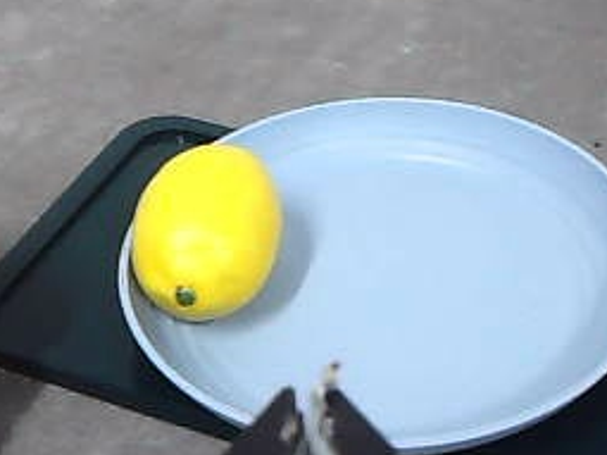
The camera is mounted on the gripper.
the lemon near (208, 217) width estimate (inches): 2.1
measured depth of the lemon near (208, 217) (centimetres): 37.9
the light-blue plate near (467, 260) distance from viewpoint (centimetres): 42.5
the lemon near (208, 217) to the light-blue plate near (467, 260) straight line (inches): 4.3
